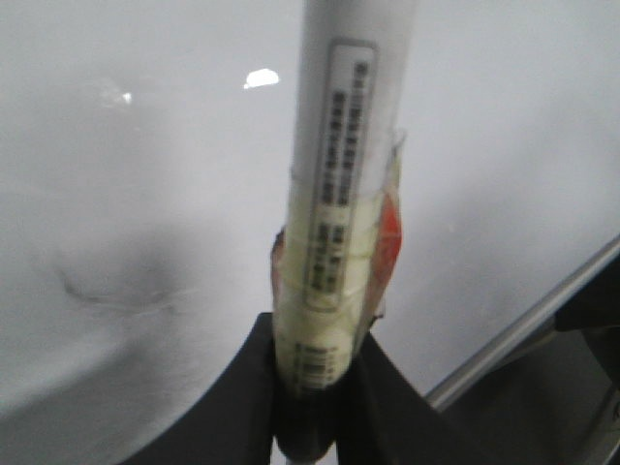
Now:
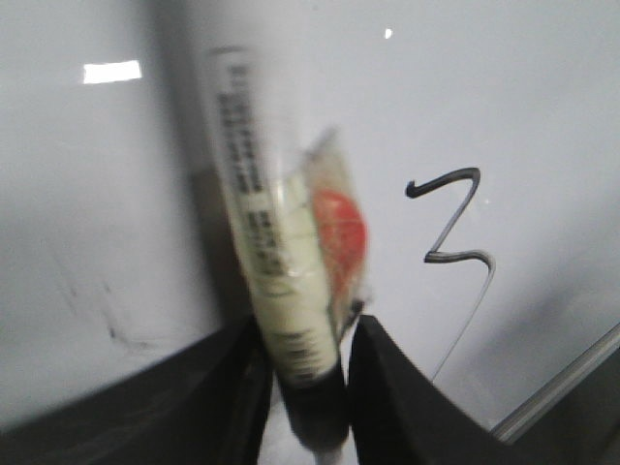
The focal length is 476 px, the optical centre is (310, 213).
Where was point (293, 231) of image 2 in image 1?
moved
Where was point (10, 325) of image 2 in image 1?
out of view
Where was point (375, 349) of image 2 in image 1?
on the gripper
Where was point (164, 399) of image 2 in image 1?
on the gripper
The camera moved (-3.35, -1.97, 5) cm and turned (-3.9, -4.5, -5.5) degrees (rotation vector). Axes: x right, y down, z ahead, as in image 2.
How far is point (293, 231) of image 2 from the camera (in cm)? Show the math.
In image 1: it moved, so can't triangulate
Depth: about 9.4 cm
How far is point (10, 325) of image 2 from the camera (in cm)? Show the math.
In image 1: out of view, so can't triangulate
Depth: about 12.3 cm
